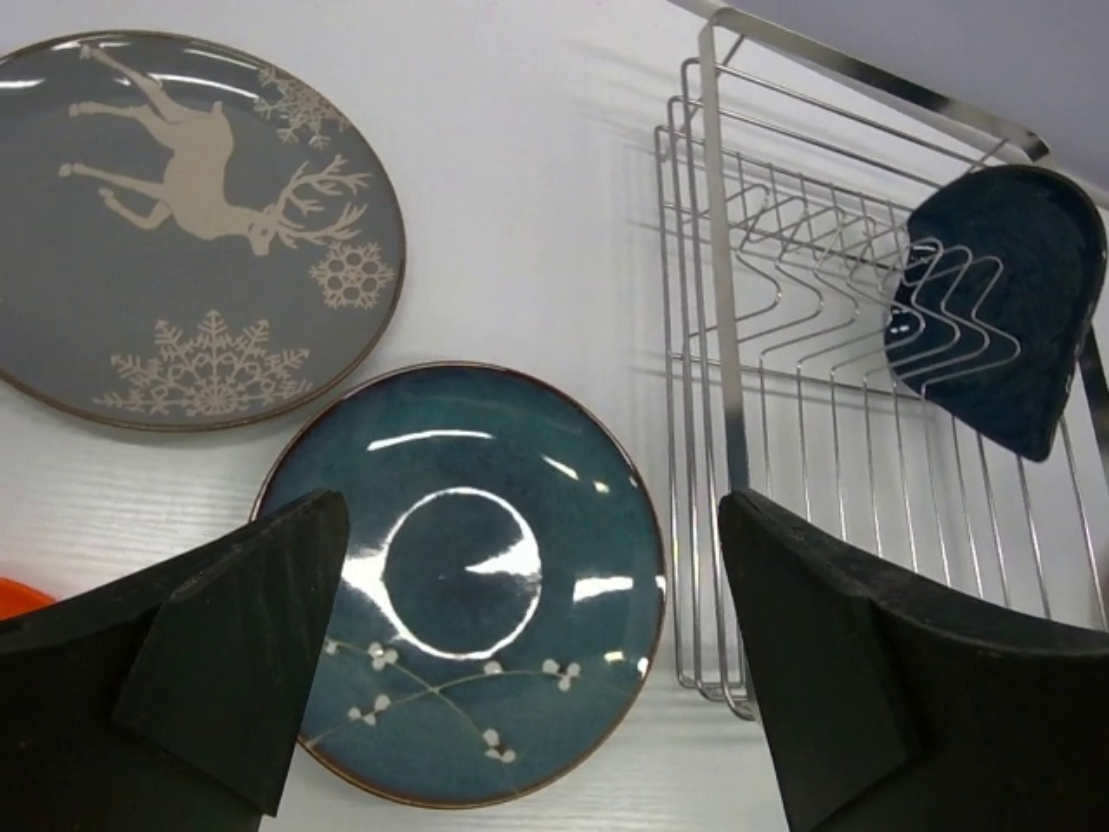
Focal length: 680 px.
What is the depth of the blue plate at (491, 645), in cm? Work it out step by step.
Actual size ≈ 21.2 cm
Opposite edges: (428, 366), (512, 798)
Size in pixels = √((512 - 428)² + (798 - 366)²) = 440 px
Depth = focal length × actual size / size in pixels = 680 × 21.2 / 440 = 32.8 cm
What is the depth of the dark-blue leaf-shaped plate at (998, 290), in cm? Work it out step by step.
Actual size ≈ 16.8 cm
Opposite edges: (954, 415), (1032, 167)
Size in pixels = √((1032 - 954)² + (415 - 167)²) = 260 px
Depth = focal length × actual size / size in pixels = 680 × 16.8 / 260 = 43.9 cm
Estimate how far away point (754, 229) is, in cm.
50.4
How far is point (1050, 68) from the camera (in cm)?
62.6
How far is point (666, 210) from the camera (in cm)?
47.9
